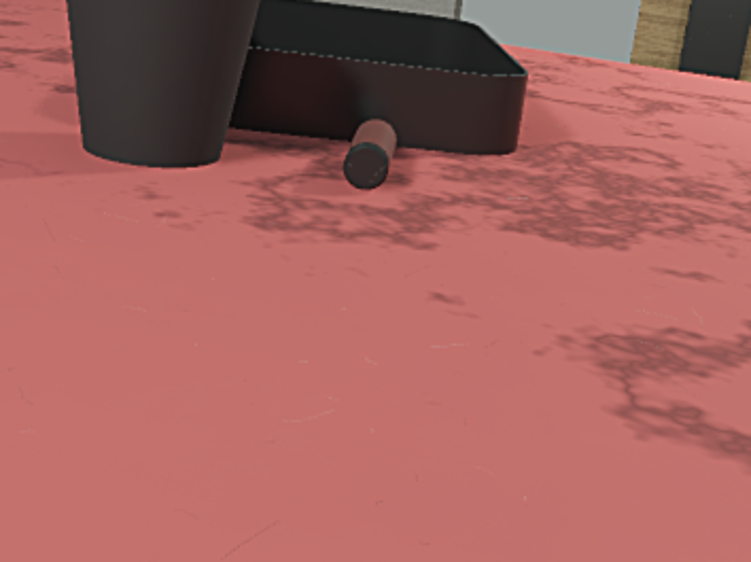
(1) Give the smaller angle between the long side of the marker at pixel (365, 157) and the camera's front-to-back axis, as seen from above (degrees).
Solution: 2 deg
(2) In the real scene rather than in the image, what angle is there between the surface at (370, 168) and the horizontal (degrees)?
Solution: 90 deg
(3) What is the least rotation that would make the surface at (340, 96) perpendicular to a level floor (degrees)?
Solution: 0 deg
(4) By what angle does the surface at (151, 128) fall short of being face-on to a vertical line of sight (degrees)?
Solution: 81 deg
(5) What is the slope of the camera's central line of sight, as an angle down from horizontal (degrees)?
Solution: 18 deg
